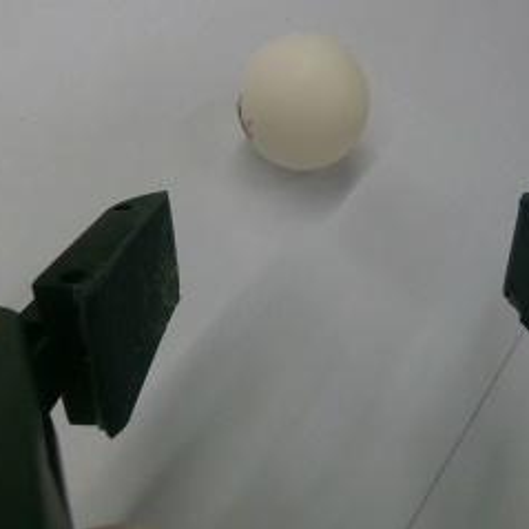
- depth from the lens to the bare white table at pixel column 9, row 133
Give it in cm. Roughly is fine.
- Its depth is about 15 centimetres.
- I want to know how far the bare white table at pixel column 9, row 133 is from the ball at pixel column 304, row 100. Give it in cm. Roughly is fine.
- Close to 10 centimetres.
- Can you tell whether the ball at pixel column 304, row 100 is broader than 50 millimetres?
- No.
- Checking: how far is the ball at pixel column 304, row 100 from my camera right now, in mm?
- 129 millimetres, roughly.
